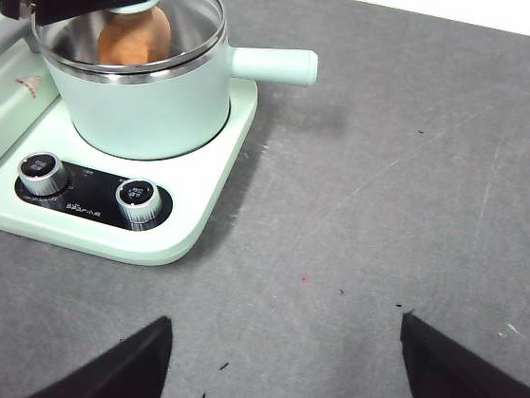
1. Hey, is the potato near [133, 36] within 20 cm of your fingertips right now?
no
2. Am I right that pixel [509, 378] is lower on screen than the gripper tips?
yes
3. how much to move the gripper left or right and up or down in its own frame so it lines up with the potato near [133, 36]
left 12.7 cm / up 9.0 cm
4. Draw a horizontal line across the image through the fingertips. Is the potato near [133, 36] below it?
no
